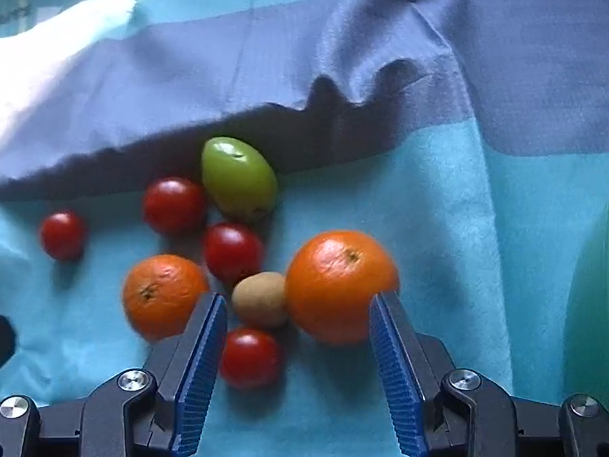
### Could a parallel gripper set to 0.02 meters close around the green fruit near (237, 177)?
No

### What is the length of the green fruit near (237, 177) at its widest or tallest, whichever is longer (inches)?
1.8 inches

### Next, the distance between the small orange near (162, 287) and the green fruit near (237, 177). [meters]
0.061 meters

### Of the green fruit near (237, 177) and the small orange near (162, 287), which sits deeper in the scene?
The green fruit

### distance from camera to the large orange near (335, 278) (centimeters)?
14.9 centimeters

